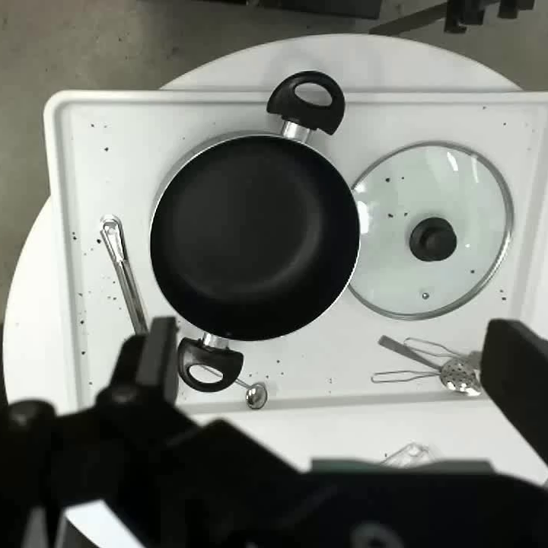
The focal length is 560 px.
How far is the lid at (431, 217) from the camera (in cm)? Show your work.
Real span ~ 24.4 cm
Opposite edges: (429, 316), (434, 143)
Span in the image = sqrt((434 - 429)**2 + (316 - 143)**2) = 173 px
Depth = focal length * real span / span in the image = 560 * 24.4 / 173 = 79.0 cm
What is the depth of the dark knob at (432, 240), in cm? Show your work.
Real span ~ 5.8 cm
Opposite edges: (432, 218), (432, 261)
Span in the image = 261 - 218 = 43 px
Depth = focal length * real span / span in the image = 560 * 5.8 / 43 = 75.5 cm
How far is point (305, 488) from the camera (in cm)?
8.5
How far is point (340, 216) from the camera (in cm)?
71.4
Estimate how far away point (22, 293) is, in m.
0.767
